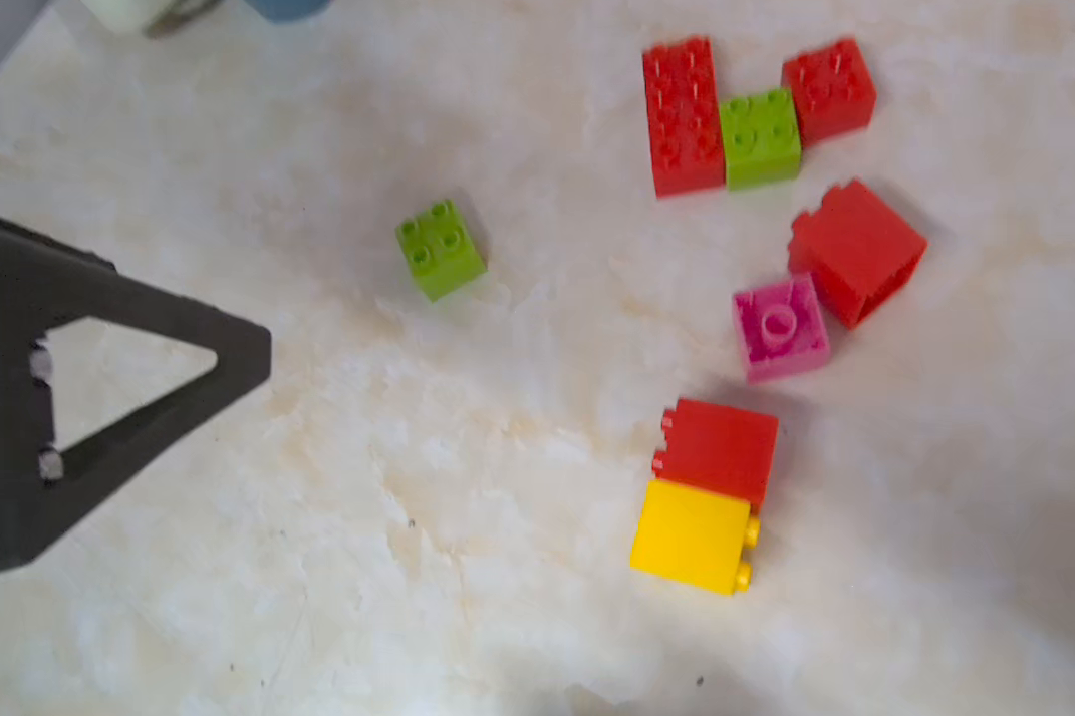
the red block at column 855, row 247 span across (cm) ... 4.3
the green brick at column 755, row 121 width (cm) ... 3.2
the square yellow plastic brick at column 695, row 526 breadth (cm) ... 3.8
the square yellow plastic brick at column 695, row 526 distance from lens (cm) ... 24.9
spatial distance the green brick at column 755, row 121 to the red block at column 855, row 247 (cm) ... 7.6
the red block at column 855, row 247 distance to camera (cm) ... 26.1
